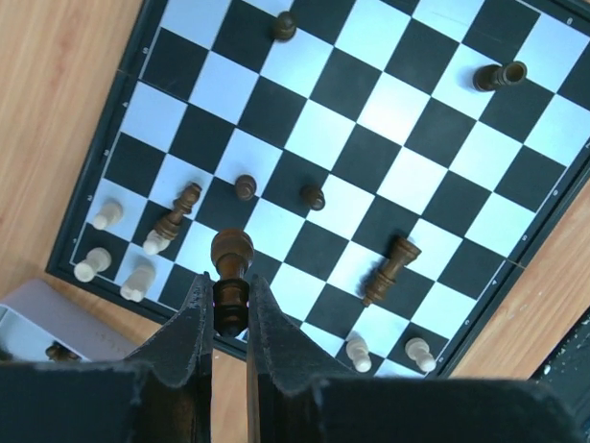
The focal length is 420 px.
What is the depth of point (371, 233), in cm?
29.4
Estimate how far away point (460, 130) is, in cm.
27.3
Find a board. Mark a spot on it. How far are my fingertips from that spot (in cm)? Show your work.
Where the fingertips would meet: at (233, 283), depth ~ 14.9 cm
Board: at (399, 125), depth ~ 27.4 cm
Ahead = object depth - fingertip depth = 27.4 - 14.9 = 12.5 cm
Right of the fingertips ~ 10.9 cm
Down from the fingertips ~ -9.0 cm
Distance = sqrt(ahead**2 + right**2 + down**2) = sqrt(12.5**2 + 10.9**2 + (-9.0)**2) = 18.9 cm
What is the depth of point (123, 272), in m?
0.311
